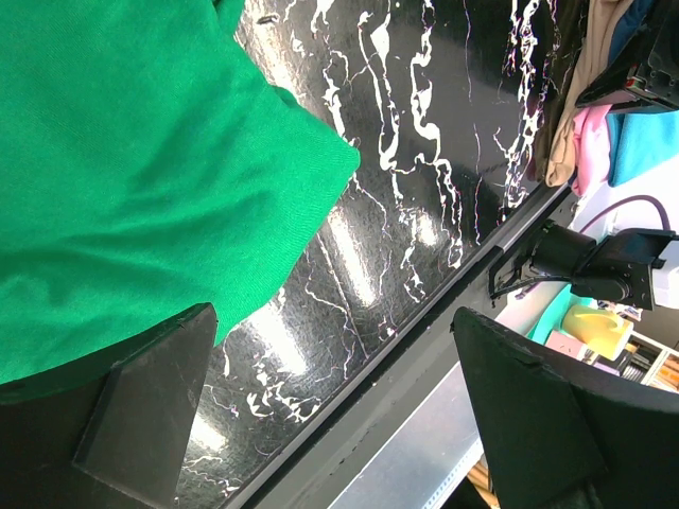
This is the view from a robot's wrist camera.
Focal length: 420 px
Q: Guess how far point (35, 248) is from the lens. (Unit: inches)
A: Around 6.1 in.
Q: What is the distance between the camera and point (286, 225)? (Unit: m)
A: Around 0.201 m.
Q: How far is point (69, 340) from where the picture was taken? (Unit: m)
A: Around 0.169 m.
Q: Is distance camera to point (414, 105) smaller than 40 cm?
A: Yes.
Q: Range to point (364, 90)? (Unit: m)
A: Around 0.258 m.
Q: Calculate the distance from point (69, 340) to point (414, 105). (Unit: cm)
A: Around 25.0 cm.
